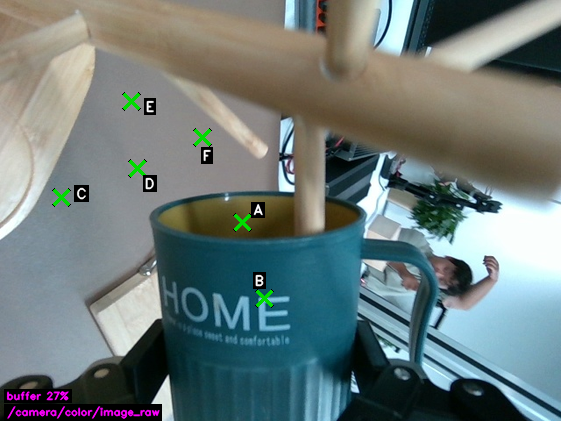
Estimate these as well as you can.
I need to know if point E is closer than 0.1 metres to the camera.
No.
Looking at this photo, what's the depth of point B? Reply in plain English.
The distance between the camera and point B comes out to 0.097 metres.
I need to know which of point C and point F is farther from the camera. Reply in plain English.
Checking point C against point F, the farther from the camera turns out to be point F.
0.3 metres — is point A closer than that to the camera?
Yes.
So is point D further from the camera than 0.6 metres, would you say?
No.
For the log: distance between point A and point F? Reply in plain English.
The vector from point A to point F has a length of 0.257 metres.
